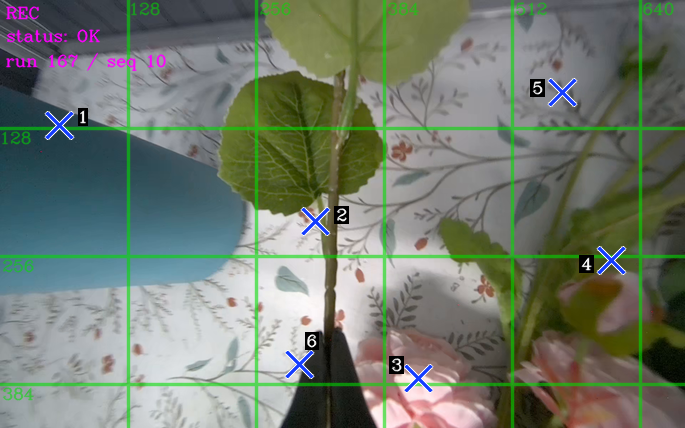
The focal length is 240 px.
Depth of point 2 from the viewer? 201 mm
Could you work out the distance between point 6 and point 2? 104 mm
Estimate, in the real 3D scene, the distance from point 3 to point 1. 200 mm
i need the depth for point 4 115 mm
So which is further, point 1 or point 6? point 6
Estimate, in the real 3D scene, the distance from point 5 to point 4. 113 mm
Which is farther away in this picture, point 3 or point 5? point 5
